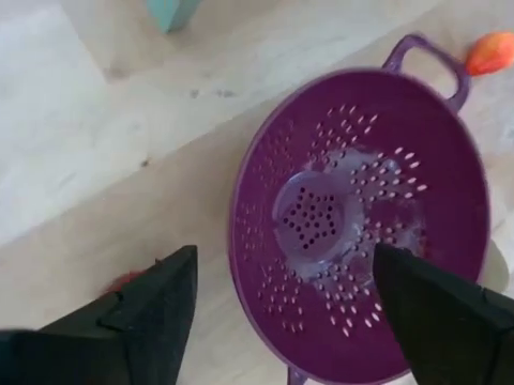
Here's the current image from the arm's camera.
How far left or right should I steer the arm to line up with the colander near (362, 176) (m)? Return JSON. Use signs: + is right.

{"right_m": 0.057}

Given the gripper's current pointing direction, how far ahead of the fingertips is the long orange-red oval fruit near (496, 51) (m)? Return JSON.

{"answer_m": 0.187}

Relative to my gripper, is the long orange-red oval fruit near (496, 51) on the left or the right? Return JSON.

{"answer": "right"}

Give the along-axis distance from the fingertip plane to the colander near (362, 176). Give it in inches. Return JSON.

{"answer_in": 4.2}

